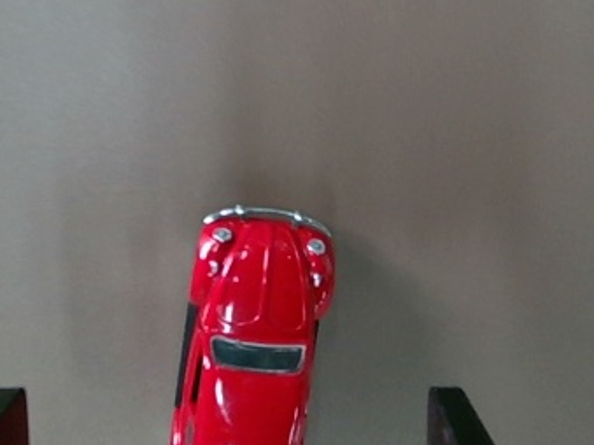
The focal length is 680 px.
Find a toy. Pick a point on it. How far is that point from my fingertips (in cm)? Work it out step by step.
Where the fingertips would meet: pixel (229, 402), depth: about 16.4 cm
Toy: pixel (251, 365), depth: about 20.0 cm
Ahead = object depth - fingertip depth = 20.0 - 16.4 = 3.6 cm
Right of the fingertips: about 0.4 cm
Down from the fingertips: about 0.2 cm
Straight-line distance = sqrt(ahead^2 + right^2 + down^2) = sqrt(3.6^2 + 0.4^2 + 0.2^2) = 3.6 cm
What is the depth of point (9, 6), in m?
0.220
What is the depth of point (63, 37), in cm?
22.2
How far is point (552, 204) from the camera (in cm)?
24.4
